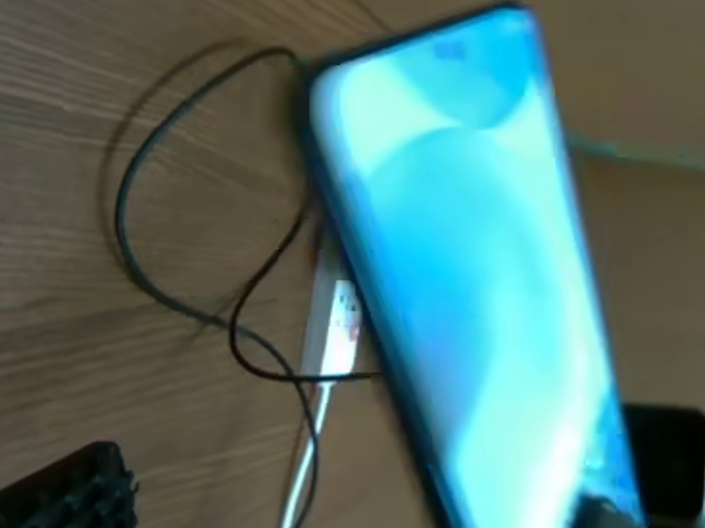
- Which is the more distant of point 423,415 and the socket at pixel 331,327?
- The socket at pixel 331,327.
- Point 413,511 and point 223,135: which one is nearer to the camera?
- Point 223,135.
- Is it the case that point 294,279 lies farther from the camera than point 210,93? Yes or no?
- Yes.
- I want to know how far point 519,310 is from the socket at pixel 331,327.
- 43.8 cm.
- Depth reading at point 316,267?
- 56.1 cm.
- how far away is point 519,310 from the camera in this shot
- 12.3 cm.
